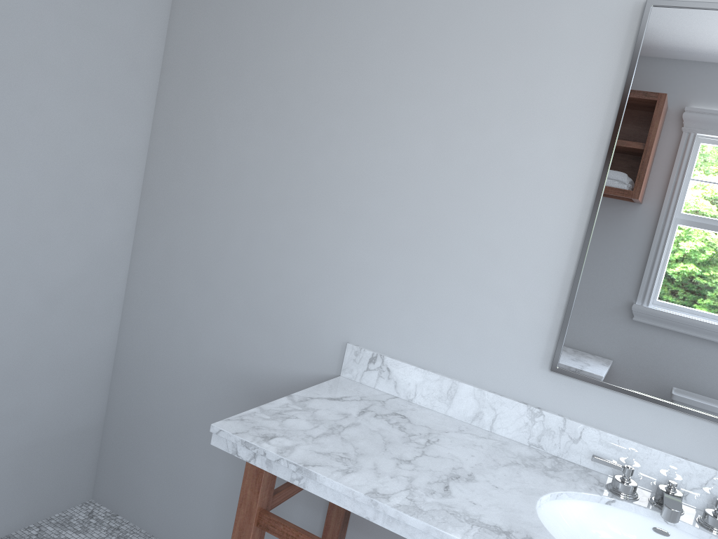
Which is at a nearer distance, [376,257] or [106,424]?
[376,257]

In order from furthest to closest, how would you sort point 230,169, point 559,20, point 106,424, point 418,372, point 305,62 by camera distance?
1. point 106,424
2. point 230,169
3. point 305,62
4. point 418,372
5. point 559,20

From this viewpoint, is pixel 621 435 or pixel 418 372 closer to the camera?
pixel 621 435

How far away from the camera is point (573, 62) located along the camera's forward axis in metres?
1.66

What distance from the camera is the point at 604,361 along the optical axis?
63.6 inches

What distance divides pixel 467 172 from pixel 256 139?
2.50 feet

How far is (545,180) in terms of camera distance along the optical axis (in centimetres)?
170

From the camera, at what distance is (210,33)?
221 centimetres

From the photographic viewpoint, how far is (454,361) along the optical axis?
183 cm

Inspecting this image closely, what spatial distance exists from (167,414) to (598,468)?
5.03ft

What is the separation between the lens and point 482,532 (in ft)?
3.96

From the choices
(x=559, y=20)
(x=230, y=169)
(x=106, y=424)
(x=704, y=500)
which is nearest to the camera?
(x=704, y=500)

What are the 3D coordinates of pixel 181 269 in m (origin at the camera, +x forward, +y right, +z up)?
(2.30, -0.66, 0.00)

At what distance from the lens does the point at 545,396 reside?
5.61 ft

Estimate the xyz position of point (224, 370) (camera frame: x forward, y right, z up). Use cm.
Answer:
(222, -48, -36)

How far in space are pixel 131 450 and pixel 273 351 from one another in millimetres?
806

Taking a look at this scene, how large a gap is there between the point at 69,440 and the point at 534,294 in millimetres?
1815

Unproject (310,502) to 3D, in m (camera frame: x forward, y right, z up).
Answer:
(2.07, -0.16, -0.77)

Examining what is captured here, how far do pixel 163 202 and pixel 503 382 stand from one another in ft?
4.59

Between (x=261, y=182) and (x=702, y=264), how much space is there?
1.35 metres

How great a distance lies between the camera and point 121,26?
83.7 inches

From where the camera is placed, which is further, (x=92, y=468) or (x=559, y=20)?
(x=92, y=468)

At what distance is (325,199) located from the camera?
201 centimetres
